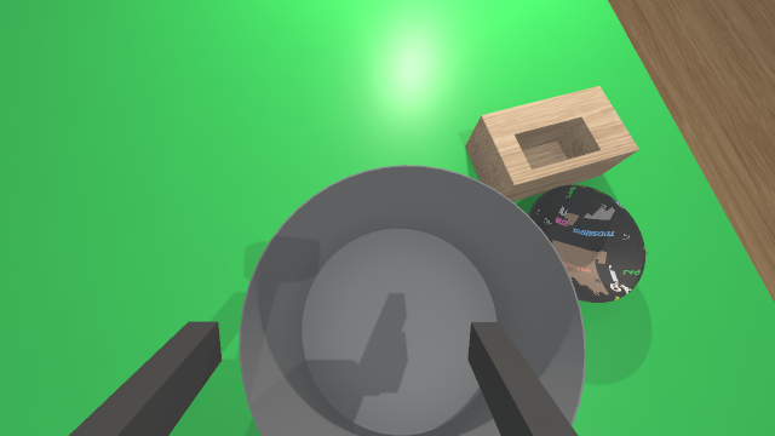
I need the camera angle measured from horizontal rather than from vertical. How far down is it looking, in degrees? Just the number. 71
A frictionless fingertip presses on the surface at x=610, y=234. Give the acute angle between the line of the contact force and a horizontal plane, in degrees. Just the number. 43
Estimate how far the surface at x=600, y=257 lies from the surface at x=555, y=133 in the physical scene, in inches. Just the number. 4.7
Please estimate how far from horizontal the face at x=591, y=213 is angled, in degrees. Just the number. 47
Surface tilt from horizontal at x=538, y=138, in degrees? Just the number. 90
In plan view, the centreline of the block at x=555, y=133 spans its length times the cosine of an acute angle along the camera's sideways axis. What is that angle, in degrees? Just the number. 18
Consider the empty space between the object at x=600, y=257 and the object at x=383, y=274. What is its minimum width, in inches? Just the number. 1.0
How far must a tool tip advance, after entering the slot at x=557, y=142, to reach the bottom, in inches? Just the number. 1.5
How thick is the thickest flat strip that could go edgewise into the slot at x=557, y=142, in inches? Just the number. 1.4
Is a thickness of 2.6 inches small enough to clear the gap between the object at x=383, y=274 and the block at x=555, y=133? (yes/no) no
